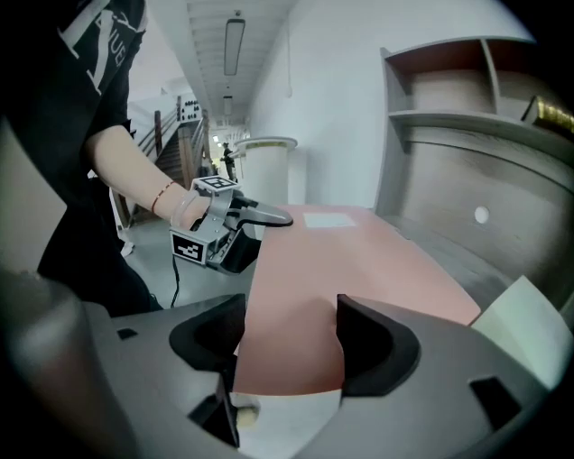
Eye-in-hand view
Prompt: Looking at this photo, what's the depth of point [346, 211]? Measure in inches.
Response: About 9.1 in.

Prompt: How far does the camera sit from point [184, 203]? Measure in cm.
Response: About 18.3 cm.

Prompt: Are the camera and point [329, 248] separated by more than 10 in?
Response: No.

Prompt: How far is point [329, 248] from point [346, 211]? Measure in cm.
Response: About 12.2 cm.

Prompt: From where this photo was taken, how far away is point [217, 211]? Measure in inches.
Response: About 7.4 in.

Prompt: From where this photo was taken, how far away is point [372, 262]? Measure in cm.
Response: About 12.3 cm.

